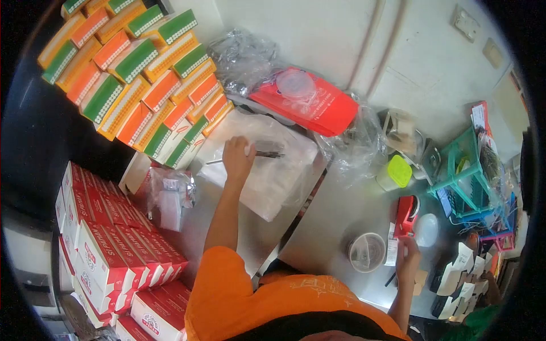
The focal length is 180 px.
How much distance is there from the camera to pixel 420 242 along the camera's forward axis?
1.438 ft

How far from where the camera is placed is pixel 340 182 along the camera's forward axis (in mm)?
582

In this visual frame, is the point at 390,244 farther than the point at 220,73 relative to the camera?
No

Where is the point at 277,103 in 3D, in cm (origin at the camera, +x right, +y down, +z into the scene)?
(4.0, -24.5, 59.5)

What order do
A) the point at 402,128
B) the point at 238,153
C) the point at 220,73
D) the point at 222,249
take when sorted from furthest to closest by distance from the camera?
the point at 220,73, the point at 402,128, the point at 238,153, the point at 222,249

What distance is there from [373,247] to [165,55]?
2.648ft

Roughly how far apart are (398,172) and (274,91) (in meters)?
0.523

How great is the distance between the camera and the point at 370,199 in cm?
62.8

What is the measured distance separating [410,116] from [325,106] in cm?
37.8

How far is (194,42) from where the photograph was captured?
364 millimetres

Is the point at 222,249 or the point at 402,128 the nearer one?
the point at 222,249

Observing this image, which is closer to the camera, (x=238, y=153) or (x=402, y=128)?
(x=238, y=153)

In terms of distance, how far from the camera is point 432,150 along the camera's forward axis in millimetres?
486

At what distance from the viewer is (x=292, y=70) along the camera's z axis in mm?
602

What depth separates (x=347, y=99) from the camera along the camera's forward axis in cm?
57.9

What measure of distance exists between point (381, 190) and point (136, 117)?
902 millimetres

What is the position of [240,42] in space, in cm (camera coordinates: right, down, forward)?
(-10.5, -52.3, 56.1)

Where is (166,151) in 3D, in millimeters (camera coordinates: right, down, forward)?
(-341, -71, 527)

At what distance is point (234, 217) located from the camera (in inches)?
16.27

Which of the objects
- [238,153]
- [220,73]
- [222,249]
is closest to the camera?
[222,249]

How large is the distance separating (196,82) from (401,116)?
2.492 feet

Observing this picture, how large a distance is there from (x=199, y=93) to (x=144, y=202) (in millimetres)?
503

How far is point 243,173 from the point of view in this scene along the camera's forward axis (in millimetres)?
441
